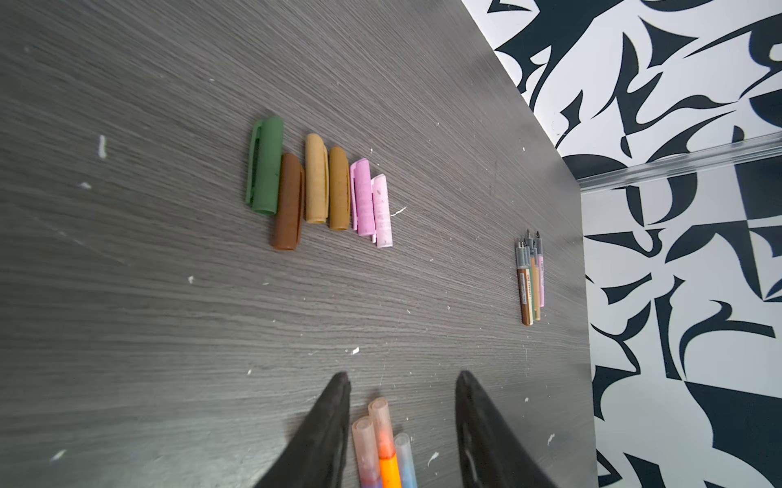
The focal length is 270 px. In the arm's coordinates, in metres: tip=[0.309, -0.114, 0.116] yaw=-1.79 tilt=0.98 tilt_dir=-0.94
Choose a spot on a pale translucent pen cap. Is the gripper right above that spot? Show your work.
Pale translucent pen cap: at (403, 439)
Spot straight below the gripper: (276, 349)
Gap right in the image ≈ 0.109 m
Gap up in the image ≈ -0.079 m
Image right, in the arm's axes = (cos(yaw), sin(yaw)) = (cos(-1.79), sin(-1.79)) = (-0.217, -0.976)
Image up, in the arm's axes = (-sin(yaw), cos(yaw)) = (0.976, -0.217)
Move = gap right × image right + gap up × image up = 0.109 × (-0.217, -0.976) + (-0.079) × (0.976, -0.217) = (-0.101, -0.089) m
Goal = tip + move = (0.309, -0.114) + (-0.101, -0.089) = (0.208, -0.203) m
Length of the move = √((-0.101)² + (-0.089)²) = 0.135 m
Lined up (within 0.02 m)? 0.135 ≥ 0.02, so no
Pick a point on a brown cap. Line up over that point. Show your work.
Brown cap: at (291, 171)
Spot straight below the gripper: (276, 349)
Gap right in the image ≈ -0.004 m
Gap up in the image ≈ 0.104 m
Image right, in the arm's axes = (cos(yaw), sin(yaw)) = (cos(-1.79), sin(-1.79)) = (-0.217, -0.976)
Image up, in the arm's axes = (-sin(yaw), cos(yaw)) = (0.976, -0.217)
Move = gap right × image right + gap up × image up = -0.004 × (-0.217, -0.976) + 0.104 × (0.976, -0.217) = (0.102, -0.019) m
Goal = tip + move = (0.309, -0.114) + (0.102, -0.019) = (0.411, -0.133) m
Length of the move = √(0.102² + (-0.019)²) = 0.104 m
Lined up already (within 0.02 m)? 0.104 ≥ 0.02, so no
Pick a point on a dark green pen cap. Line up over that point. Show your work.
Dark green pen cap: at (267, 131)
Spot straight below the gripper: (276, 349)
Gap right in the image ≈ -0.022 m
Gap up in the image ≈ 0.124 m
Image right, in the arm's axes = (cos(yaw), sin(yaw)) = (cos(-1.79), sin(-1.79)) = (-0.217, -0.976)
Image up, in the arm's axes = (-sin(yaw), cos(yaw)) = (0.976, -0.217)
Move = gap right × image right + gap up × image up = -0.022 × (-0.217, -0.976) + 0.124 × (0.976, -0.217) = (0.126, -0.005) m
Goal = tip + move = (0.309, -0.114) + (0.126, -0.005) = (0.435, -0.119) m
Length of the move = √(0.126² + (-0.005)²) = 0.126 m
Lined up already (within 0.02 m)? 0.126 ≥ 0.02, so no
